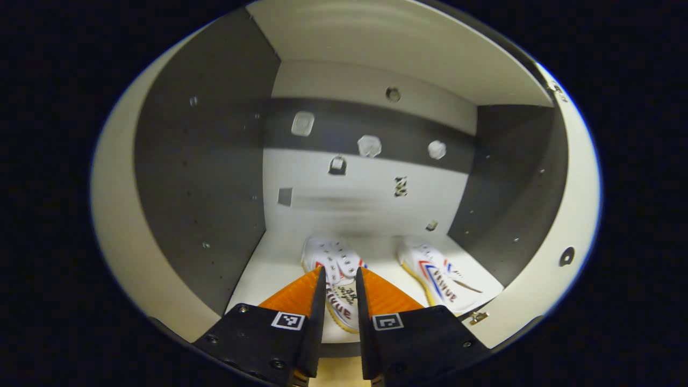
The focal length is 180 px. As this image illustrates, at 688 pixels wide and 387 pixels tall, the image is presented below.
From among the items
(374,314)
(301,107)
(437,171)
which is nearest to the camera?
(374,314)

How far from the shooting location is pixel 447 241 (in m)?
0.383

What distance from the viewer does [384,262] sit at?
29.3 cm

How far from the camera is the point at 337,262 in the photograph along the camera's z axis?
22.1cm

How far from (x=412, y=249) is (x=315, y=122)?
31.5cm

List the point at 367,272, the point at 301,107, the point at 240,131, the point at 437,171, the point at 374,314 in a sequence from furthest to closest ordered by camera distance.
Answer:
the point at 437,171
the point at 301,107
the point at 240,131
the point at 367,272
the point at 374,314

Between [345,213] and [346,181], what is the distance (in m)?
0.077

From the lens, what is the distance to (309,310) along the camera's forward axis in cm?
7.6

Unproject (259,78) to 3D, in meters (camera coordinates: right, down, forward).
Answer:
(-0.129, -0.203, 0.180)

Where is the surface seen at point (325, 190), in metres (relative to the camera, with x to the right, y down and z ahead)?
(-0.035, -0.013, 0.333)

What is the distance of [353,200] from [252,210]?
19.7 centimetres

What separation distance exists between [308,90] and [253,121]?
0.409ft

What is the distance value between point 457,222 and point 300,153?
42.8cm

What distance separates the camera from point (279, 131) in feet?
0.920

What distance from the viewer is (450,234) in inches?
15.93

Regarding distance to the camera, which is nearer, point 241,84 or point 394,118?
point 241,84

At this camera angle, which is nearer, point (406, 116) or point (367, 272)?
point (367, 272)

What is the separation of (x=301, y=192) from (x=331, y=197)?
6.0 centimetres

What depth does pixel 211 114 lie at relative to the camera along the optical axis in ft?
0.363

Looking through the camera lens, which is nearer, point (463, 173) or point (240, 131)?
point (240, 131)

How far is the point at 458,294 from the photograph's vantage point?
0.159 meters

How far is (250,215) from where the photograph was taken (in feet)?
0.846

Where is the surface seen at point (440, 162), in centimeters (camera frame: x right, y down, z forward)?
(21.4, -8.4, 33.3)
